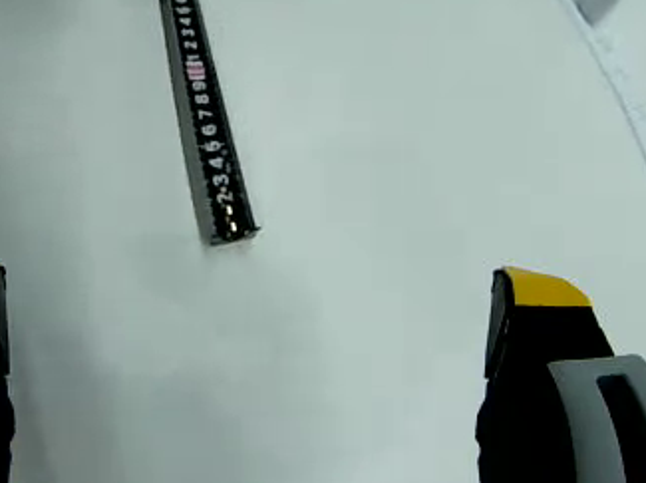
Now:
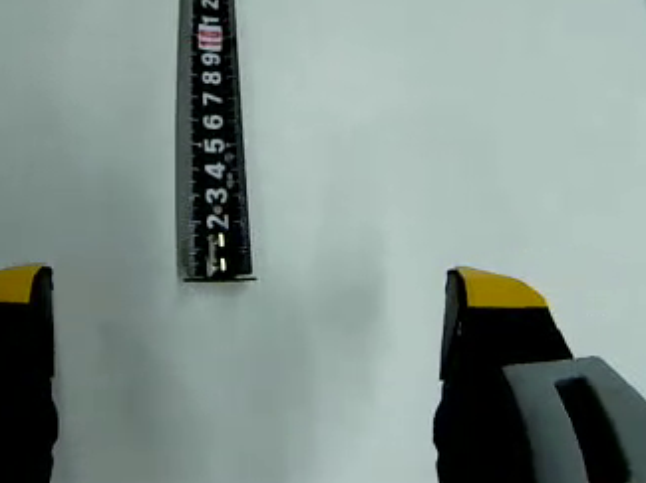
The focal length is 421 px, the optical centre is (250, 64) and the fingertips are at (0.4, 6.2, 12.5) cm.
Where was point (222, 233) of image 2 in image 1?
[229, 205]
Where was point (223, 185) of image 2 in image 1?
[224, 172]
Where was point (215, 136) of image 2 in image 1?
[212, 139]
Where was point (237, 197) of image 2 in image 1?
[236, 178]
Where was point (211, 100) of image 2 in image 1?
[205, 115]
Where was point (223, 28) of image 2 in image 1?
[204, 62]
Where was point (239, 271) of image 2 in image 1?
[247, 228]
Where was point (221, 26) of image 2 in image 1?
[202, 61]
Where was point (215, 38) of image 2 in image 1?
[199, 70]
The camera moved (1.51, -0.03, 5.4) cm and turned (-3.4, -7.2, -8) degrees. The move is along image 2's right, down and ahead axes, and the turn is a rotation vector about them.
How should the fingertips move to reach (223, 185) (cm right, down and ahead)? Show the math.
Match in image 1: (224, 172)
Lens distortion: small
With the camera's turn undone = (224, 172) rotated by (3.4, 7.2, 8) degrees = (264, 145)
Parallax in x = 264 - 223 = 41 px
Pixels from centre = 264 - 250 = 14 px
Depth = (focal length · move right - pixels from centre · move ahead) / parallax = (421 · 1.51 - 14 · 5.4) / 41 = (635.71 - 75.6) / 41 = 560.11 / 41 = 13.7 cm
Right of the camera ≈ -0.9 cm
Down from the camera ≈ 4.1 cm
From the fingertips = (right, down, depth) - fingertips = (-0.9, 4.1, 13.7) - (0.4, 6.2, 12.5) = (-1.3, -2.1, 1.2) cm
Between the fingers? no
